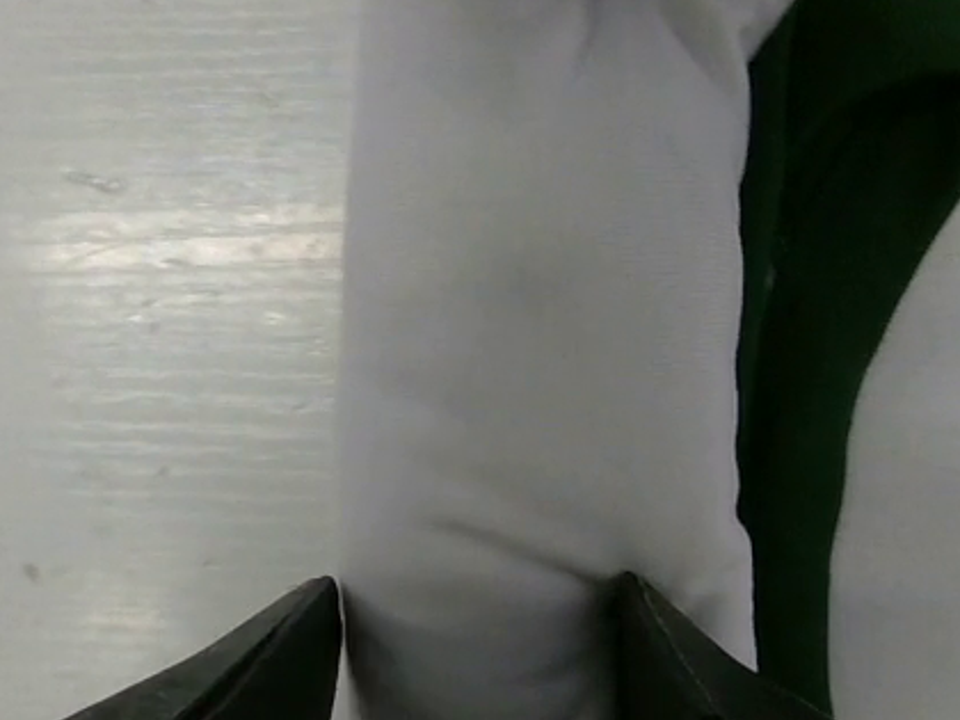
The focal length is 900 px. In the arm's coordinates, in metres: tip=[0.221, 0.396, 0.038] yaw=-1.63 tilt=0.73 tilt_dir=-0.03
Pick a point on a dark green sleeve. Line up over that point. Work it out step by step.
Dark green sleeve: at (888, 88)
Going straight down, the gripper lands at: (476, 605)
Error right in the picture ≈ 0.069 m
Error up in the picture ≈ 0.086 m
Picture right, in the arm's axes = (cos(yaw), sin(yaw)) = (cos(-1.63), sin(-1.63)) = (-0.059, -0.998)
Picture up, in the arm's axes = (-sin(yaw), cos(yaw)) = (0.998, -0.059)
Move = error right × picture right + error up × picture up = 0.069 × (-0.059, -0.998) + 0.086 × (0.998, -0.059) = (0.082, -0.074) m
Goal = tip + move = (0.221, 0.396) + (0.082, -0.074) = (0.303, 0.322) m
Length of the move = √(0.082² + (-0.074)²) = 0.110 m
Lined up already (within 0.02 m)? 0.110 ≥ 0.02, so no
